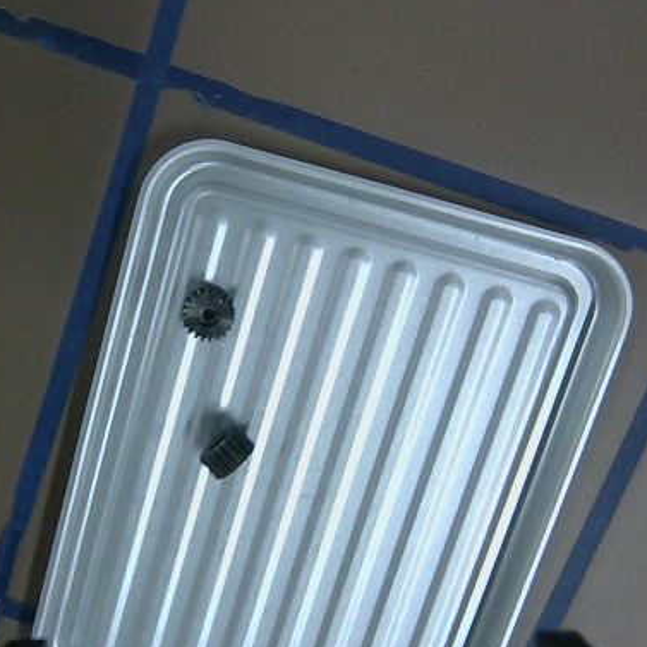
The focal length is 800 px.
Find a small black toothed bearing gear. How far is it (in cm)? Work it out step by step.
Position in the image: (230, 450)
Opposite edges: (209, 468), (246, 435)
Size in the image = sqrt((246 - 209)^2 + (468 - 435)^2) = 50 px
Real size: about 2.0 cm
Depth = focal length * real size / size in the image = 800 * 2.0 / 50 = 32.0 cm
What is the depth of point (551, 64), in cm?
30.5
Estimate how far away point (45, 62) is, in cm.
31.1
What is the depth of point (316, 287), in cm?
32.4
